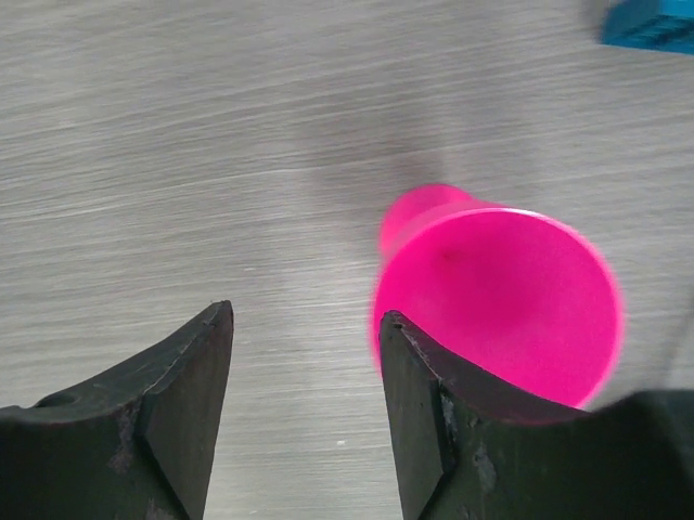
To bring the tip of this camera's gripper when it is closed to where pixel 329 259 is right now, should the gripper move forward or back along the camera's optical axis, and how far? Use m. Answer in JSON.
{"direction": "forward", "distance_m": 0.182}

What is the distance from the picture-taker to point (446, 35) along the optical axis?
0.967 ft

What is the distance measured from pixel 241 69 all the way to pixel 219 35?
2.6cm

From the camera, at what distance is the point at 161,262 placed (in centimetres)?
33.9

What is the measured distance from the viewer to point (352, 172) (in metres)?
0.32

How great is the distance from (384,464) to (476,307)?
21.7cm

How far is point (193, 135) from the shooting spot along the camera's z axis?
316 mm

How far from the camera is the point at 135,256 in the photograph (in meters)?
0.34

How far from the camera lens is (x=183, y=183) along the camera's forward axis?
32.4 centimetres

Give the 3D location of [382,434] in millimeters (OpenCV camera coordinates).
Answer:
(26, 134, 361)

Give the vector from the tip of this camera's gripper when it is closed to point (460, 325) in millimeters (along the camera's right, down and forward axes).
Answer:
(62, 11, 56)

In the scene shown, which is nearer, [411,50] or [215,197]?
[411,50]

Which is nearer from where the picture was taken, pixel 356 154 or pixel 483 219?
pixel 483 219

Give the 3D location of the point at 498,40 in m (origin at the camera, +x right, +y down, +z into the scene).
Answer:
(0.092, -0.135, 0.294)

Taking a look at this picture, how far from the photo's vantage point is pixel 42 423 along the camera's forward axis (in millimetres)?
43

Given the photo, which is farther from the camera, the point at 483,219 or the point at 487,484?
the point at 483,219

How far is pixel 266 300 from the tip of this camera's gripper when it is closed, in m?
0.20

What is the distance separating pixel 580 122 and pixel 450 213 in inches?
7.45

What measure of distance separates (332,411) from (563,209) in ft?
0.71

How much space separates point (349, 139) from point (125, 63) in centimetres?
16.2

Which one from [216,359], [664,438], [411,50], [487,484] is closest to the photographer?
[664,438]

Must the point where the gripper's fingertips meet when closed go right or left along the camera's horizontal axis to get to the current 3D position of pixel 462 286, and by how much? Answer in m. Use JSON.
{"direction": "right", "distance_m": 0.064}

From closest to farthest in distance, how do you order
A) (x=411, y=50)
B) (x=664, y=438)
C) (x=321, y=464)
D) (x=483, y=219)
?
(x=664, y=438) → (x=483, y=219) → (x=411, y=50) → (x=321, y=464)

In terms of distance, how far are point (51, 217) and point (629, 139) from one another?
40.1 cm

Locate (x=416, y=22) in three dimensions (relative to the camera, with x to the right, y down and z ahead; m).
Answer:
(0.043, -0.148, 0.294)

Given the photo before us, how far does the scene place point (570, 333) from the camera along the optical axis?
0.18 metres

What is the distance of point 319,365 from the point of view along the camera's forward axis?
0.35 meters
